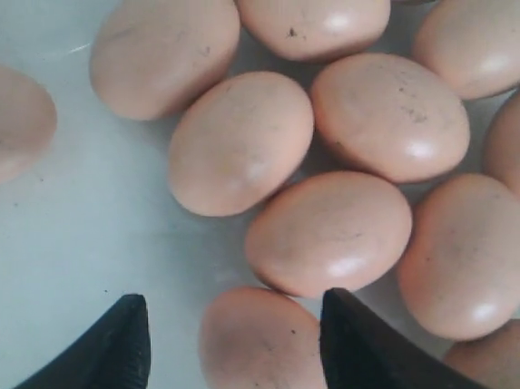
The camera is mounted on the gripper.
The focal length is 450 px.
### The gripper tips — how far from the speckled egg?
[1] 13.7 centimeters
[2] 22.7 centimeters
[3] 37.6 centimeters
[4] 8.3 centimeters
[4]

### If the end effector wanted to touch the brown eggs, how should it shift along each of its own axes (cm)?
Right: 0.9 centimeters, down: 1.9 centimeters, forward: 0.6 centimeters.

